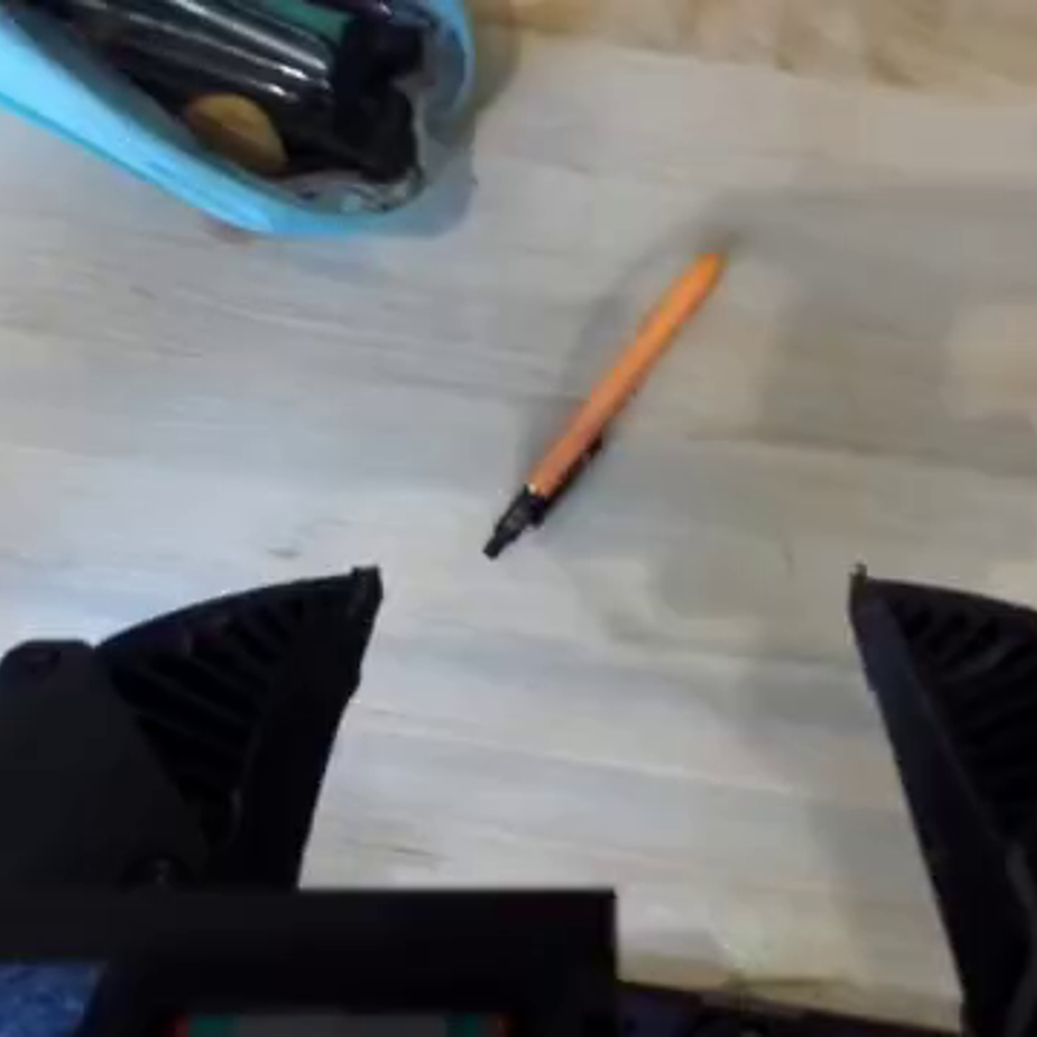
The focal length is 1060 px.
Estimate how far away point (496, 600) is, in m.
0.43
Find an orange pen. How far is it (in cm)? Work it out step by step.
Pixel: (606, 401)
Endpoints: (496, 557), (712, 255)
Span in the image = sqrt((712 - 496)^2 + (557 - 255)^2) = 371 px
True span ≈ 14.3 cm
Depth = focal length * true span / span in the image = 1060 * 14.3 / 371 = 40.9 cm
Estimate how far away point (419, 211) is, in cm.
39.9
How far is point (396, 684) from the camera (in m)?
0.44
